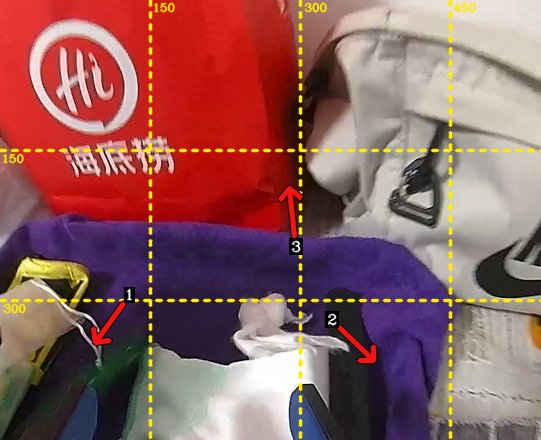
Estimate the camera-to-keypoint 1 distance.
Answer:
22.9 cm
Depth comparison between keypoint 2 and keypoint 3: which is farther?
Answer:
Keypoint 3
